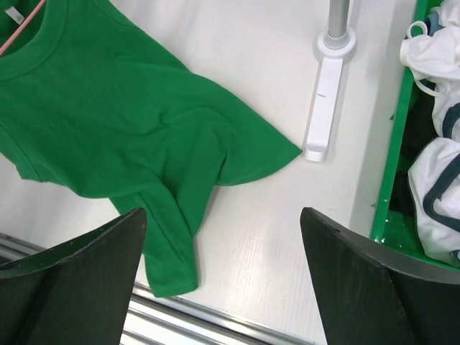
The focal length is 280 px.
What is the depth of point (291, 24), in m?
0.463
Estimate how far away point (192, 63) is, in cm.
49.1
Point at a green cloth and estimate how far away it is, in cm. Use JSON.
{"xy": [106, 118], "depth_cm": 43.8}
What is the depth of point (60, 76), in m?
0.393
